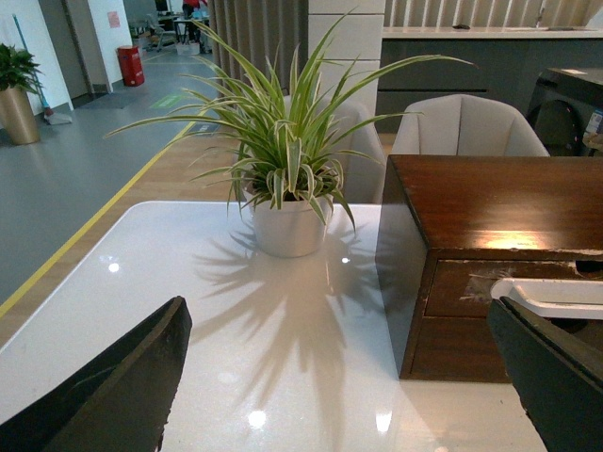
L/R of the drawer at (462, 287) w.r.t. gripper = right
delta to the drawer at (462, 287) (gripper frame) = right by 156 mm; down by 172 mm; forward by 226 mm
